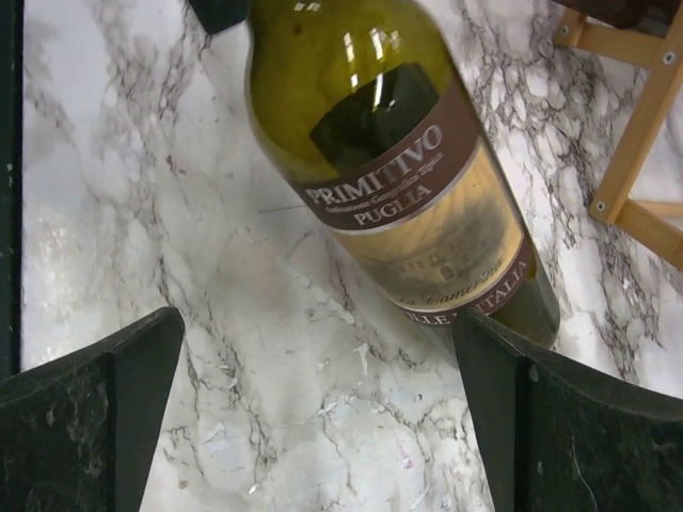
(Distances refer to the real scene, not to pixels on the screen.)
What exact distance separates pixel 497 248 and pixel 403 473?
0.152 m

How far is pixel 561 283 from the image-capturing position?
33.4 cm

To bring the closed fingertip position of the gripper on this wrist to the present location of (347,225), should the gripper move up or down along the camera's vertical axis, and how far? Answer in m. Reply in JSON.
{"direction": "up", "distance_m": 0.031}

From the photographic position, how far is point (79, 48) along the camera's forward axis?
0.866 feet

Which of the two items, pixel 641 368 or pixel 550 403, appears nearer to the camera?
pixel 550 403

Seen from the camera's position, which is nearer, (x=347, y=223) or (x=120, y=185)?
(x=347, y=223)

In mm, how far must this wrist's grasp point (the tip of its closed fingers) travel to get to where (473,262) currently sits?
72

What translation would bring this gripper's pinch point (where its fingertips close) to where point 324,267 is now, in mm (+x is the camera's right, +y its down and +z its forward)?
(-3, -13, 131)

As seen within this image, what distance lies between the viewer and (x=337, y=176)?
15.2 cm

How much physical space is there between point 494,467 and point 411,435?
167mm

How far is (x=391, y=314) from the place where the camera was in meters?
0.286

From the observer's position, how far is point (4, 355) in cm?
21.7

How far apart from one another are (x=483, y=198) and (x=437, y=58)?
54 millimetres

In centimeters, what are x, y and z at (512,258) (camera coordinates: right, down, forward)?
(7.2, 0.1, 19.6)

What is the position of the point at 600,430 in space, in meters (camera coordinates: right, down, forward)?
(0.038, 0.026, 0.068)

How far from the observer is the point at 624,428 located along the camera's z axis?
6.2cm

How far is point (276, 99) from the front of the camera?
0.147 meters

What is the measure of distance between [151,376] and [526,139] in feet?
1.073

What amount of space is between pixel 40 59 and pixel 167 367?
22.1cm

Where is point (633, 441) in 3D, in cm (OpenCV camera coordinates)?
(3.8, 2.4, 6.0)

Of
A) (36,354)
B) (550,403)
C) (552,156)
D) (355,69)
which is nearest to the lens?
(550,403)

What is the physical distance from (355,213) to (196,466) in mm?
160

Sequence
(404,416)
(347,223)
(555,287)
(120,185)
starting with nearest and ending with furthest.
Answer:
(347,223), (120,185), (404,416), (555,287)

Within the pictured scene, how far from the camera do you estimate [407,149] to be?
0.148m

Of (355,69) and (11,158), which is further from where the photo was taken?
(11,158)

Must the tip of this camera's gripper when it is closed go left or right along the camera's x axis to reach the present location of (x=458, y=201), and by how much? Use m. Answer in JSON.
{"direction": "right", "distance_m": 0.049}

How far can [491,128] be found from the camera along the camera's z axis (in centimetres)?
34.7
